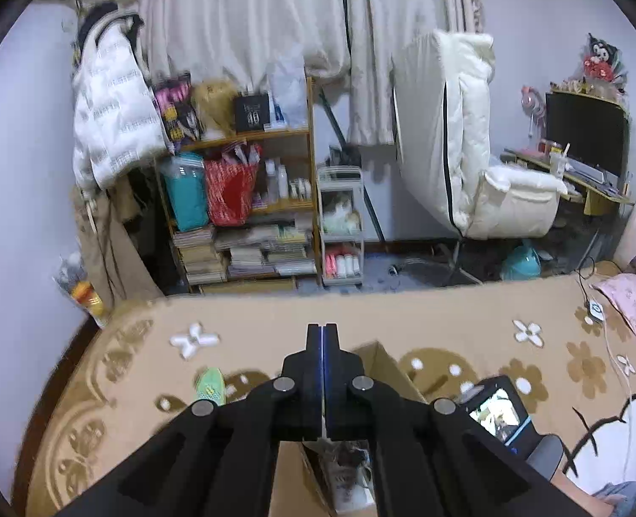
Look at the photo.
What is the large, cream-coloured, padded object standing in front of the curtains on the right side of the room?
It is a padded office-style chair.
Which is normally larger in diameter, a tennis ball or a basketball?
A basketball
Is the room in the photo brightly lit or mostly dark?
Brightly lit
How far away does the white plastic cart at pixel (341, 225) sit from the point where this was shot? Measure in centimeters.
115.0
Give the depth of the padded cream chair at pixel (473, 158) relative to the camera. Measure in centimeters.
64.1
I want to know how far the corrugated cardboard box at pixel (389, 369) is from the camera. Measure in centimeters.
31.1
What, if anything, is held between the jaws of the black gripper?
Nothing is visibly held
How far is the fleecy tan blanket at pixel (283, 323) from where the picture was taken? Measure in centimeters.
51.7
